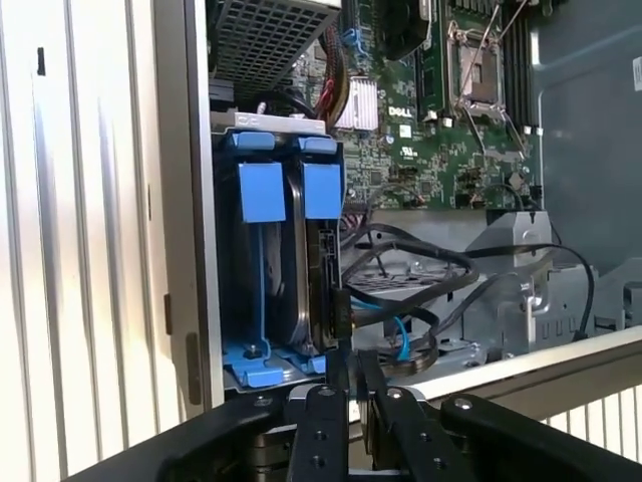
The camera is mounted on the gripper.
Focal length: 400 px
Q1. Check which of the spot at pixel (260, 468) and the small dark connector at (335, 310) is farther from the camera. Format: JSON
A1. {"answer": "small dark connector at (335, 310)"}

Q2. Between the disk at (301, 280) and the small dark connector at (335, 310), how far is it, in centimeters? A rough figure will do. Format: JSON
A2. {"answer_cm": 2}

Q3. Say which is nearer to the lens: the spot at pixel (260, 175) or the spot at pixel (484, 349). Format: JSON
A3. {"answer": "spot at pixel (260, 175)"}

